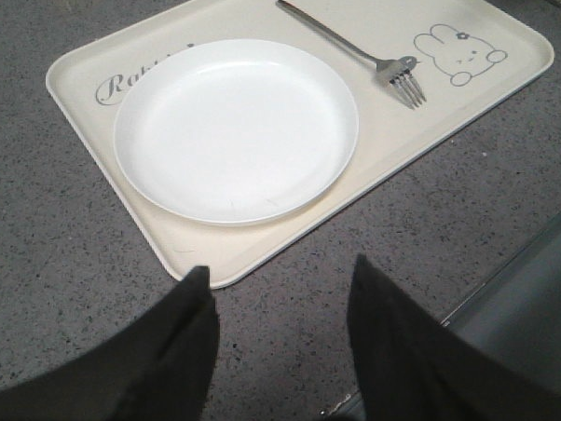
[request] What's the z-distance of the surface at (281, 56) from the camera, in mm?
[reply] About 390 millimetres
[request] I want to know how far the surface at (201, 107) is from the camera. (Unit: mm)
[reply] About 376 millimetres
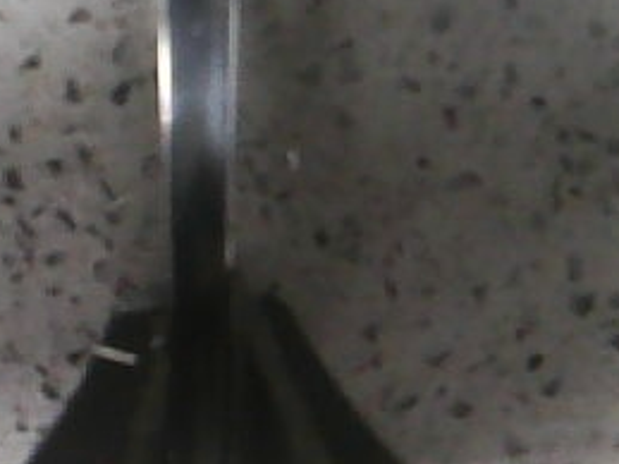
[request] What's the z-distance of the surface at (154, 426) from the camera, in mm?
[reply] About 94 millimetres
[request] I want to know how far the surface at (522, 407) is from the camera. (Unit: mm)
[reply] About 138 millimetres
